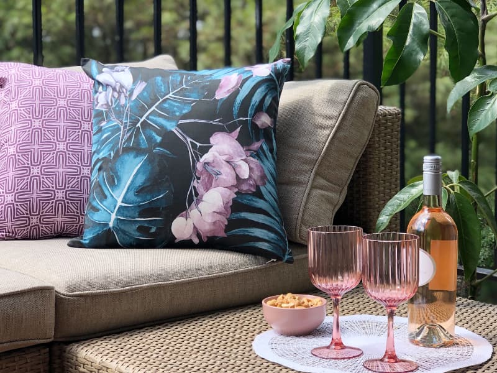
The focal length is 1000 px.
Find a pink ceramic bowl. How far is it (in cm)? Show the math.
Location: (294, 317)
Edge pixels: (264, 317), (324, 317)
Size in the image = 324 - 264 = 60 px
Actual size: about 10.2 cm
Distance from the camera = focal length * actual size / size in the image = 1000 * 10.2 / 60 = 170.0 cm
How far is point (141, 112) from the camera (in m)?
2.114
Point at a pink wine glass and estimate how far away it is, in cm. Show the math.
Location: (335, 275)
Edge pixels: (335, 225), (336, 357)
Size in the image = sqrt((336 - 335)^2 + (357 - 225)^2) = 132 px
Actual size: about 20.4 cm
Distance from the camera = focal length * actual size / size in the image = 1000 * 20.4 / 132 = 154.5 cm
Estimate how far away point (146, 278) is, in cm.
187.1
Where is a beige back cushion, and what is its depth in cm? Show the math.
Location: (319, 148)
Edge pixels: (294, 241), (338, 81)
Size in the image = sqrt((338 - 294)^2 + (241 - 81)^2) = 166 px
Actual size: about 36.8 cm
Distance from the camera = focal length * actual size / size in the image = 1000 * 36.8 / 166 = 221.7 cm
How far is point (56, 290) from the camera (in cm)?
179.3
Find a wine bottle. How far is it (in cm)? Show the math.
Location: (440, 262)
Edge pixels: (433, 345), (435, 155)
Size in the image = sqrt((435 - 433)^2 + (345 - 155)^2) = 190 px
Actual size: about 30.1 cm
Distance from the camera = focal length * actual size / size in the image = 1000 * 30.1 / 190 = 158.4 cm
